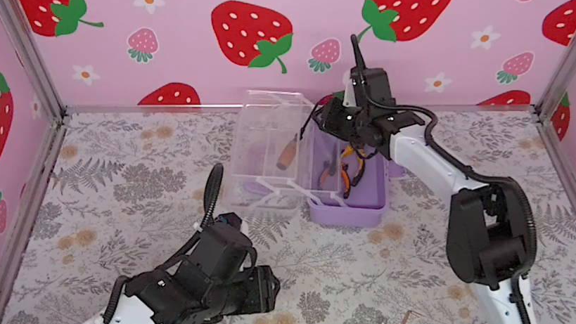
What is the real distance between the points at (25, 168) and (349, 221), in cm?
74.3
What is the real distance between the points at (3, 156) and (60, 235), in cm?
20.4
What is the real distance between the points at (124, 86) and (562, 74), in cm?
102.0
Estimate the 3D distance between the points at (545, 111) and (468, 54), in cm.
27.3
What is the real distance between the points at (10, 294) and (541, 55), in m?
1.213
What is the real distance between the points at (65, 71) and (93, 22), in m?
0.160
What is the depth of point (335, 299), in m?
0.937
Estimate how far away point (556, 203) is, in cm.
107.3
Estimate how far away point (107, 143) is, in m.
1.181
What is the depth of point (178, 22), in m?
1.102
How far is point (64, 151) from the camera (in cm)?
116.9
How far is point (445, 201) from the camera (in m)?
0.717
